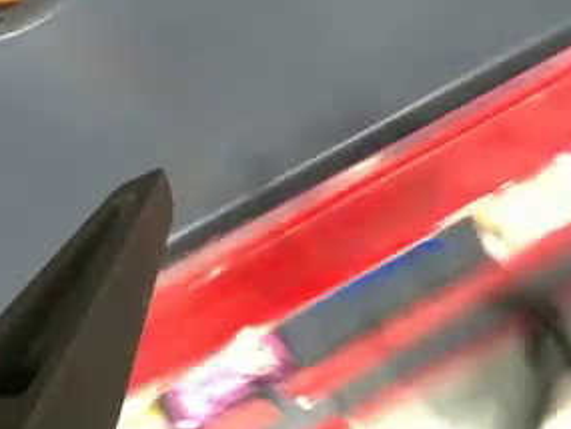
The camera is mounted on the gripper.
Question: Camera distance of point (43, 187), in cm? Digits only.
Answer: 22

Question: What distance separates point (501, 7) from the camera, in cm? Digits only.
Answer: 20

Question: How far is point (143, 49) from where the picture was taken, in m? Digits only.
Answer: 0.22

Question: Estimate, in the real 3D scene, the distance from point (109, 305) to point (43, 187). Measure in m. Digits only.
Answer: 0.13

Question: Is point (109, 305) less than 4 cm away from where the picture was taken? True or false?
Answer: False.

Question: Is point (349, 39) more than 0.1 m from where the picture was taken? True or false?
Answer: True.

